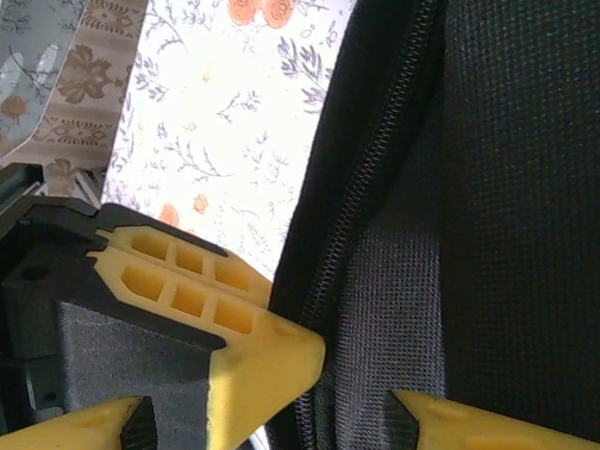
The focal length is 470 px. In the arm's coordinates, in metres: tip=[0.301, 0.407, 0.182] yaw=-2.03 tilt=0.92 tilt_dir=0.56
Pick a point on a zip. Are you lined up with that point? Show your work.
Zip: pixel (374, 158)
Where the gripper would land if lowered straight down: (378, 375)
Offset right in the picture: about 0.002 m
Offset up in the picture: about 0.055 m
Picture right, in the arm's axes = (cos(yaw), sin(yaw)) = (cos(-2.03), sin(-2.03)) = (-0.443, -0.896)
Picture up, in the arm's axes = (-sin(yaw), cos(yaw)) = (0.896, -0.443)
Move = offset right * picture right + offset up * picture up = 0.002 * (-0.443, -0.896) + 0.055 * (0.896, -0.443) = (0.048, -0.026) m
New position = tip + move = (0.301, 0.407) + (0.048, -0.026) = (0.349, 0.381) m
Distance to move = sqrt(0.048^2 + (-0.026)^2) = 0.055 m
Lined up (within 0.02 m)? 0.055 >= 0.02, so no
